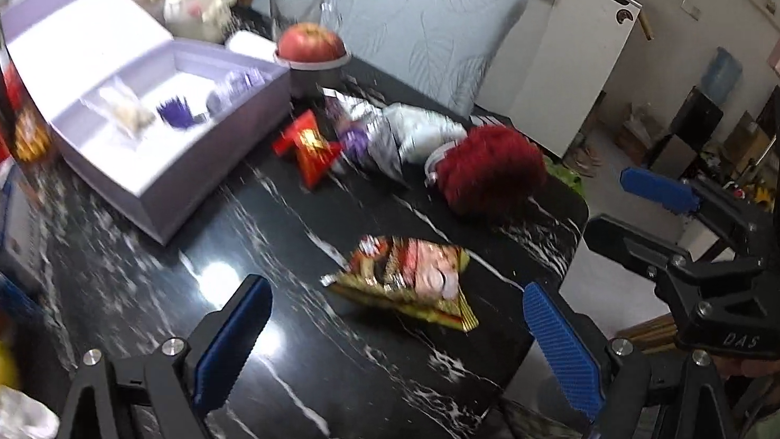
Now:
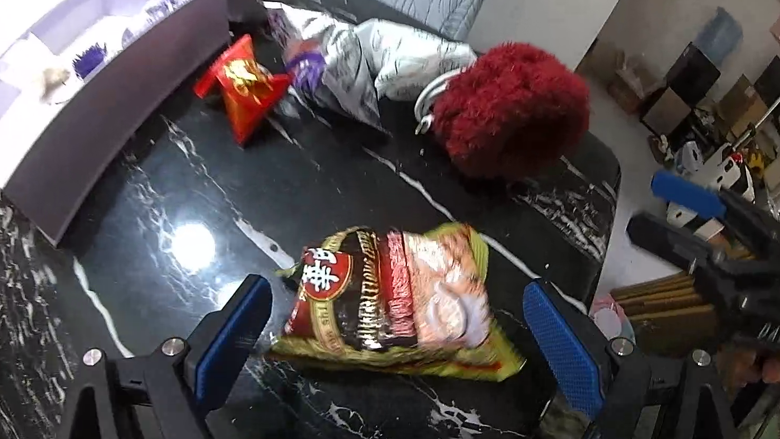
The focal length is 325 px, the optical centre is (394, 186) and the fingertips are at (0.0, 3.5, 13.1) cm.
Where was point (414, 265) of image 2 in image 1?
[420, 254]
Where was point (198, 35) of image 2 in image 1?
[272, 107]
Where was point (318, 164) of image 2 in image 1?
[361, 204]
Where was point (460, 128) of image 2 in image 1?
[452, 181]
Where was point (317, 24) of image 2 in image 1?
[360, 109]
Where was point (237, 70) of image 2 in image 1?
[309, 139]
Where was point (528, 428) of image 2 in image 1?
[500, 382]
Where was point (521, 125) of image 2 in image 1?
[491, 180]
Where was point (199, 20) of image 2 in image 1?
[273, 97]
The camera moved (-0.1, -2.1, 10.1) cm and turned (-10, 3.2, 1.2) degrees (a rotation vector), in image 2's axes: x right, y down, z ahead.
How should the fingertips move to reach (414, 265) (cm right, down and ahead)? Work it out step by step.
In image 1: (420, 254)
Lens distortion: small
With the camera's turn undone = (420, 254) rotated by (10, -3.2, -1.2) degrees = (402, 196)
Parallax in y = 196 - 265 = -69 px
Pixels from centre = 196 - 186 = 10 px
Depth = (focal length × move down - pixels from centre × move ahead) / parallax = (325 × (-2.1) - 10 × 10.1) / (-69) = (-682.5 - 101) / (-69) = -783.5 / (-69) = 11.4 cm
Right of the camera = (x - centre x) × depth / focal length = (414 - 394) × 11.4 / 325 = 0.7 cm
Down from the camera = (y - centre y) × depth / focal length = (265 - 186) × 11.4 / 325 = 2.8 cm
Offset = (right, down, depth) - fingertips = (0.7, 2.8, 11.4) - (0.0, 3.5, 13.1) = (0.7, -0.7, -1.7) cm
Between the fingers? maybe
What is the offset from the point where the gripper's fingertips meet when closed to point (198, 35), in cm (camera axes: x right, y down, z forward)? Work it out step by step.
In image 1: (272, 107)
Lens distortion: too large to triangulate
Depth ≈ 19.5 cm
Right of the camera ≈ -14.9 cm
Down from the camera ≈ -11.4 cm
Offset = (right, down, depth) - fingertips = (-14.9, -11.4, 19.5) - (0.0, 3.5, 13.1) = (-14.9, -14.9, 6.4) cm
Between the fingers? no
